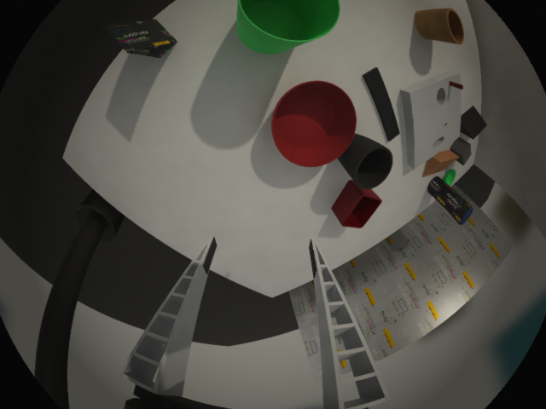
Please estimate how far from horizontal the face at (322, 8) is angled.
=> Around 90 deg
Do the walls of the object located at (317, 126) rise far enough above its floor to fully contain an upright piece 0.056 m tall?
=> Nope
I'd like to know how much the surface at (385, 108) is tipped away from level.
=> Around 0 deg
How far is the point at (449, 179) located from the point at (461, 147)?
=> Around 0.132 m
